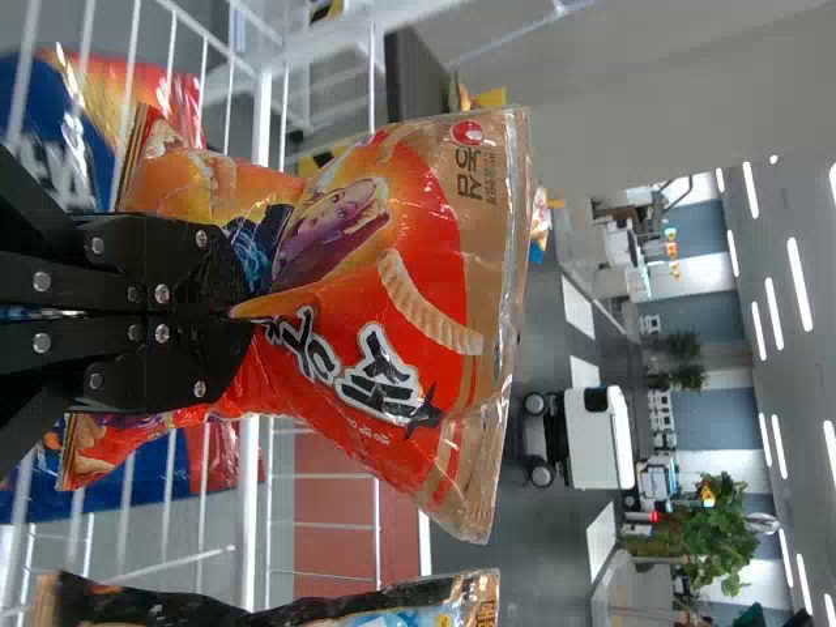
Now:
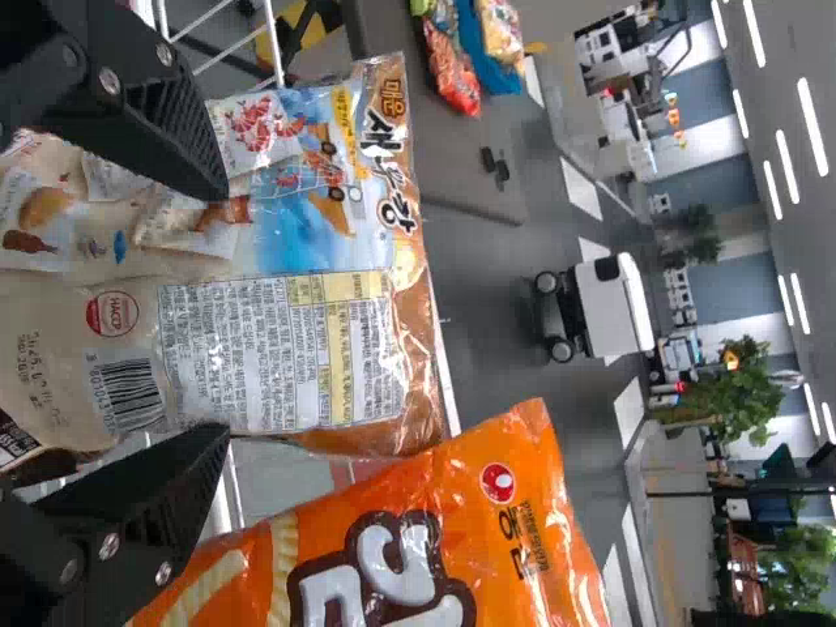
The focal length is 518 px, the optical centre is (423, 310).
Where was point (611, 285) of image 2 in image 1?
[598, 417]
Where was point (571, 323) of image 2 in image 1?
[554, 447]
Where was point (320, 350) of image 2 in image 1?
out of view
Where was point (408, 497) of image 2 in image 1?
out of view
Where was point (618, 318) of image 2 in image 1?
[601, 449]
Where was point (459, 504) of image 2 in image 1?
out of view
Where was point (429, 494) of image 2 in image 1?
out of view
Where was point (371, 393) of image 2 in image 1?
out of view
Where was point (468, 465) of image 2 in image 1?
out of view
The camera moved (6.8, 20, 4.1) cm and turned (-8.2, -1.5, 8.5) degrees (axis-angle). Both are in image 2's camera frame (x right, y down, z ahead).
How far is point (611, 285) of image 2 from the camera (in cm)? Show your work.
Same point in image 1: (598, 417)
Lens distortion: small
Corrected for the turn = (598, 417) rotated by (8.2, 1.5, -8.5) degrees = (619, 315)
Shift in y = 315 - 285 = 30 px
Pixels from centre = 315 - 310 = 5 px
Depth = (focal length × move down - pixels from centre × move ahead) / shift = (518 × 20 - 5 × 4.1) / 30 = (10360 - 20.5) / 30 = 10339.5 / 30 = 344.6 cm
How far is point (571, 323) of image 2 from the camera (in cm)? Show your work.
Same point in image 1: (554, 447)
Lens distortion: small
Corrected for the turn = (554, 447) rotated by (8.2, 1.5, -8.5) degrees = (578, 350)
Shift in y = 350 - 323 = 27 px
Pixels from centre = 350 - 310 = 40 px
Depth = (focal length × move down - pixels from centre × move ahead) / shift = (518 × 20 - 40 × 4.1) / 27 = (10360 - 164) / 27 = 10196 / 27 = 377.6 cm
